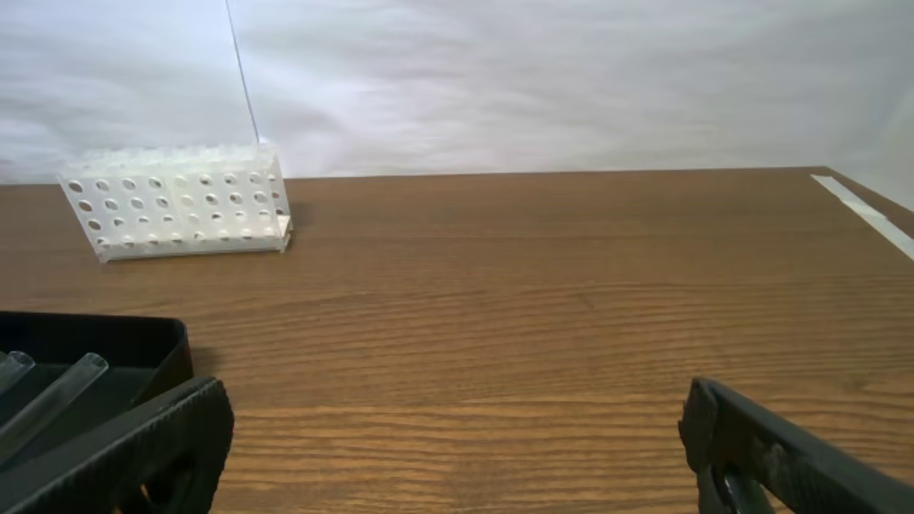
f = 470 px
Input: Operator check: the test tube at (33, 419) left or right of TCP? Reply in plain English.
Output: That's left.
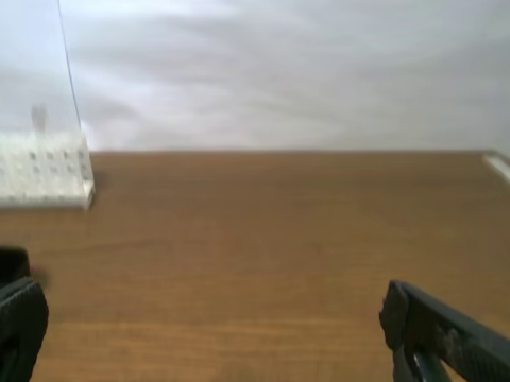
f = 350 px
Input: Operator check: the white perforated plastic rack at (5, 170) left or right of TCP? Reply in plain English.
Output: That's left.
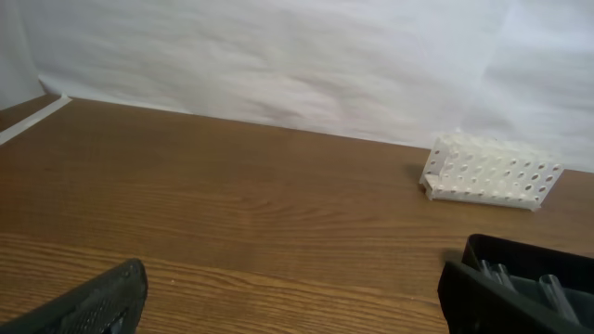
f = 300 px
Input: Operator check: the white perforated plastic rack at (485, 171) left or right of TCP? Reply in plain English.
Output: That's right.
